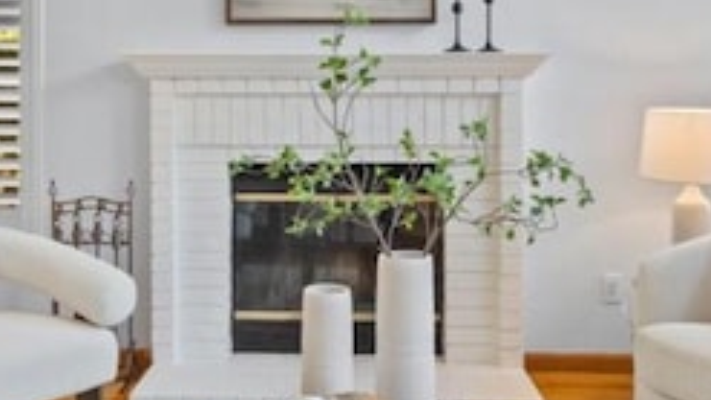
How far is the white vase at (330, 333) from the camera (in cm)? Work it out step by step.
Endpoints: (327, 283), (327, 397)
Real size ≈ 25.2 cm
Apparent size = 397 - 283 = 114 px
Focal length ≈ 890 px
Distance from the camera = focal length × real size / apparent size = 890 × 25.2 / 114 = 196.7 cm
